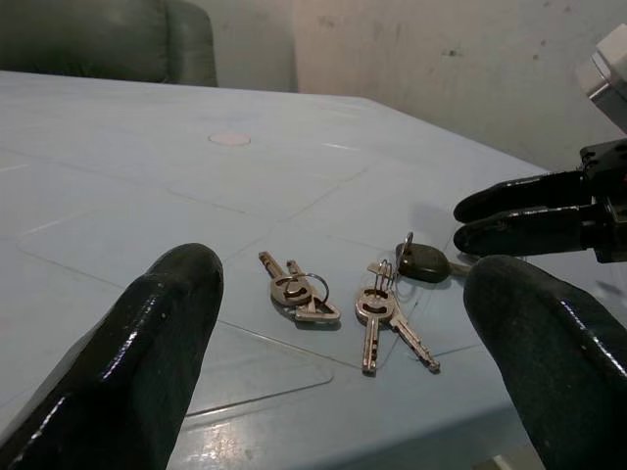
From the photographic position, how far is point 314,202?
0.337 meters

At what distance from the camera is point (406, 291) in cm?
23.6

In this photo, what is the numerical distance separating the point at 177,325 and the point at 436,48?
1.009 metres

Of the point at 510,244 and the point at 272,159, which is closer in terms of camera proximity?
the point at 510,244

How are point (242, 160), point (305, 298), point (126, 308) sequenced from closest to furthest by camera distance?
1. point (126, 308)
2. point (305, 298)
3. point (242, 160)

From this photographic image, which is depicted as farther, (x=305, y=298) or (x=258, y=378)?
(x=305, y=298)

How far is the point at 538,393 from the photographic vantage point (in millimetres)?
75

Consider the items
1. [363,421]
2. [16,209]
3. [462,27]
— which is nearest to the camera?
[363,421]

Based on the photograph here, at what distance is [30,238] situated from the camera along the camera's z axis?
9.22 inches

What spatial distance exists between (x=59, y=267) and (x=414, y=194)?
0.962 ft

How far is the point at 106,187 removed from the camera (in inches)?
12.32

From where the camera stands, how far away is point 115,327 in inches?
2.47

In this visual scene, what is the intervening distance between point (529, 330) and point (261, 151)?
15.90 inches

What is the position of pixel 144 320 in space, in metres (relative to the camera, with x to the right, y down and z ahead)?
(-0.029, 0.015, 0.064)

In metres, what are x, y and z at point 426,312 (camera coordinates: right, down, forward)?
(0.059, 0.045, 0.218)

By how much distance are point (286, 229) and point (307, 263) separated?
0.047m

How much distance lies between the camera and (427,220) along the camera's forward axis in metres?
0.329

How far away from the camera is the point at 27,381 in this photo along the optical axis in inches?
5.79

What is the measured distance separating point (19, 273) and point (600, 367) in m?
0.246

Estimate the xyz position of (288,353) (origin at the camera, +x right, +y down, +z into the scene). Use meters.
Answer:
(-0.015, 0.056, 0.180)

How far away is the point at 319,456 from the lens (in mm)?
138

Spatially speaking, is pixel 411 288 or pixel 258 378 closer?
pixel 258 378

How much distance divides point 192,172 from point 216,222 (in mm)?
105
